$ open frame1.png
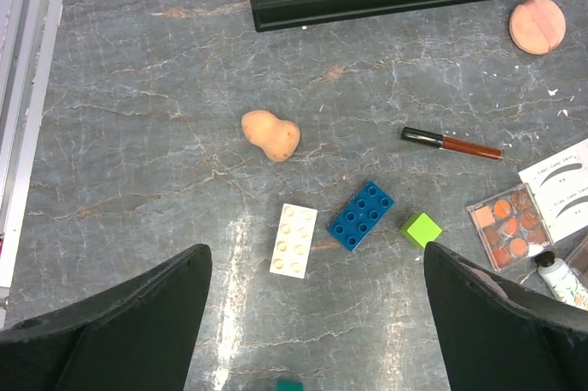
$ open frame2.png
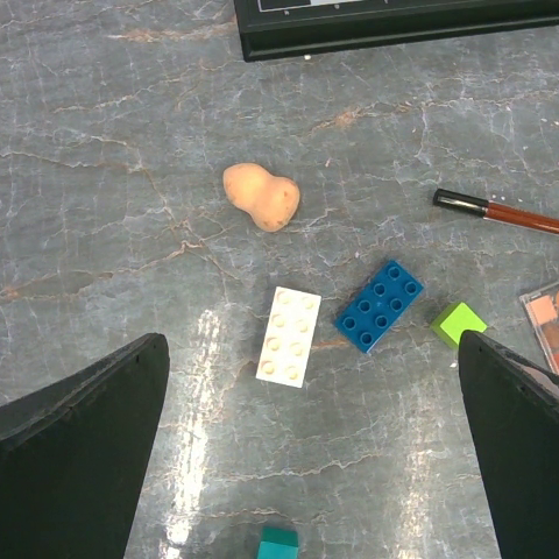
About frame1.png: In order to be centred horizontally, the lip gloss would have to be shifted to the left.
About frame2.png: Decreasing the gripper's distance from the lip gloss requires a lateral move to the right.
